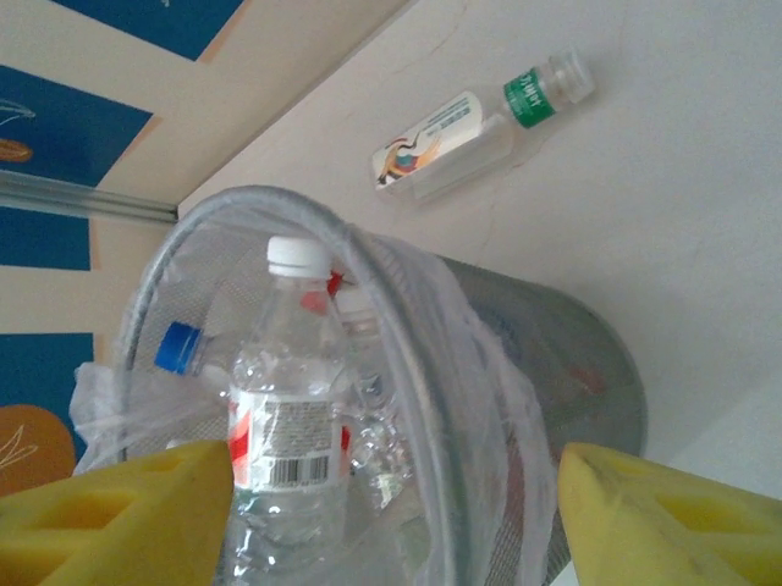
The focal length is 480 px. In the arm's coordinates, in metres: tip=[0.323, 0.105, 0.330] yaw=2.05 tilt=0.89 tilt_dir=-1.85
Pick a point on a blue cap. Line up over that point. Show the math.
Blue cap: at (175, 353)
Where the gripper would land: (699, 375)
Gap right in the picture ≈ -0.223 m
Gap up in the picture ≈ 0.015 m
Picture right, in the arm's axes = (cos(yaw), sin(yaw)) = (cos(2.05), sin(2.05)) = (-0.461, 0.887)
Picture up, in the arm's axes = (-sin(yaw), cos(yaw)) = (-0.887, -0.461)
Move = gap right × picture right + gap up × picture up = -0.223 × (-0.461, 0.887) + 0.015 × (-0.887, -0.461) = (0.089, -0.205) m
Goal = tip + move = (0.323, 0.105) + (0.089, -0.205) = (0.412, -0.100) m
Length of the move = √(0.089² + (-0.205)²) = 0.223 m
Lined up already (within 0.02 m)? 0.223 ≥ 0.02, so no
